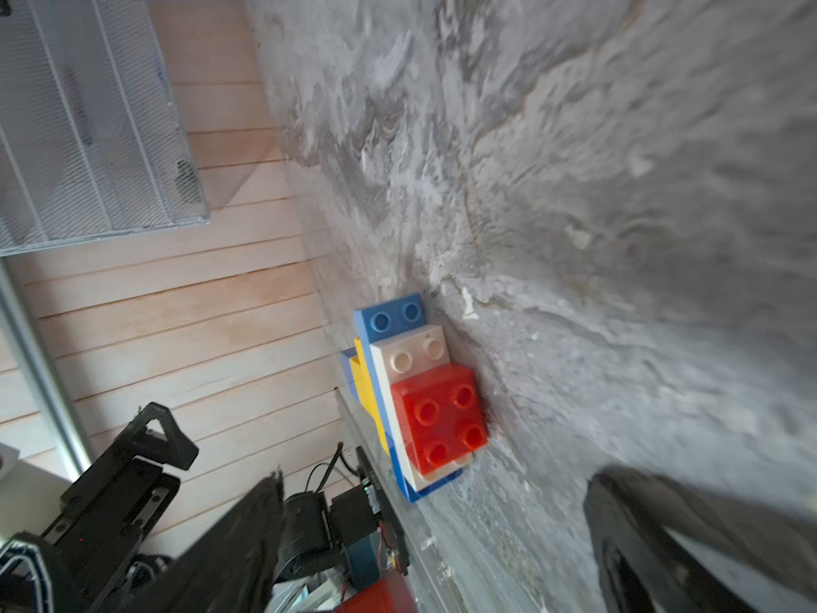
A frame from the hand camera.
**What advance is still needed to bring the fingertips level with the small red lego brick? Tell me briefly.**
4.3 cm in the pointing direction.

